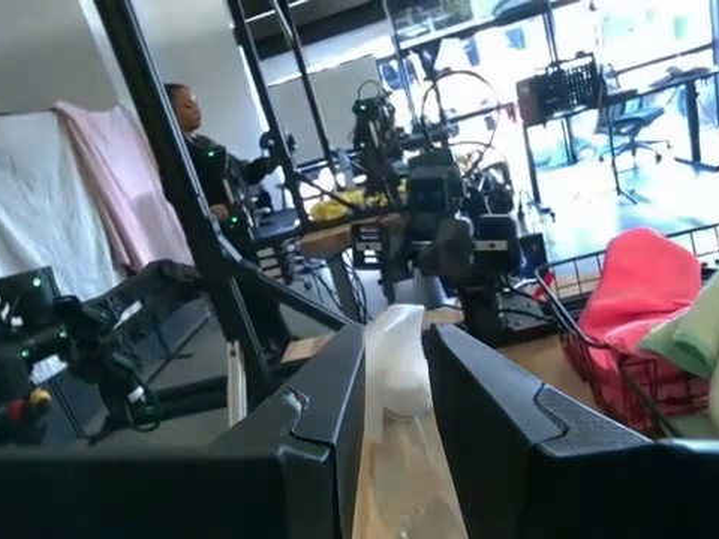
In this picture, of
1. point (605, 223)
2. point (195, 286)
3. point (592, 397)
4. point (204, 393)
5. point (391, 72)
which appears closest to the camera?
point (592, 397)

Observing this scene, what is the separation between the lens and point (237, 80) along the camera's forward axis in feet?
11.63

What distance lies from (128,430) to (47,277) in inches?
11.05

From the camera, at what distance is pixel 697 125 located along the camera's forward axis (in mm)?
4064

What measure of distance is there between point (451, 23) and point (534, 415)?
4.62 m

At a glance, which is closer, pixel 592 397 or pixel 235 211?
pixel 592 397

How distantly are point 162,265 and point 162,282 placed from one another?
0.03 m

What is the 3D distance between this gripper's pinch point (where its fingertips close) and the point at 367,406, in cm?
17.1

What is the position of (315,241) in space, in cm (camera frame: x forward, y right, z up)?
(189.1, -17.0, 10.8)

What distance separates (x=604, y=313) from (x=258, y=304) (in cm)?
49.8

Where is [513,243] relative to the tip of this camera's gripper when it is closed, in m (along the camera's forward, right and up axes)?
(0.399, 0.149, 0.046)

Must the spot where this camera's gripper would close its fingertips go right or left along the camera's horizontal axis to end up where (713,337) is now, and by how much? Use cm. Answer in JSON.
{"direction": "right", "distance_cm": 25.1}

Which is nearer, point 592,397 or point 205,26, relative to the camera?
point 592,397

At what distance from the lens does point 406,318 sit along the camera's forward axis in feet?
0.96

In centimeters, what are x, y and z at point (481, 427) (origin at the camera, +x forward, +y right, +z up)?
(7.7, 1.9, -2.5)

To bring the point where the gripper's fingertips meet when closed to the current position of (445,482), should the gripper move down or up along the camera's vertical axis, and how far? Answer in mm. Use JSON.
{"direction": "down", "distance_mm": 110}

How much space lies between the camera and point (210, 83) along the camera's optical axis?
3537mm

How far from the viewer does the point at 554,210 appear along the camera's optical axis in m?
4.05

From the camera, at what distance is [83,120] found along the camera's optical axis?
129.44 inches

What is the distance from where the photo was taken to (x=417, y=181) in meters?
0.54

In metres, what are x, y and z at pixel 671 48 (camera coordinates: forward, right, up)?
(4.006, 2.598, 1.839)

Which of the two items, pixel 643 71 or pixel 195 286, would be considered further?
pixel 643 71

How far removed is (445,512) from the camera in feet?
0.98

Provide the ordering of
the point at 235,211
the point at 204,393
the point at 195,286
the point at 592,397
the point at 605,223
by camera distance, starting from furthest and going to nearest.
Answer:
the point at 605,223 → the point at 235,211 → the point at 195,286 → the point at 204,393 → the point at 592,397

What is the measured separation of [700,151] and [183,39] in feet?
13.94

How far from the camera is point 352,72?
388.7cm

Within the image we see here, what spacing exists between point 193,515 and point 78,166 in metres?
3.79
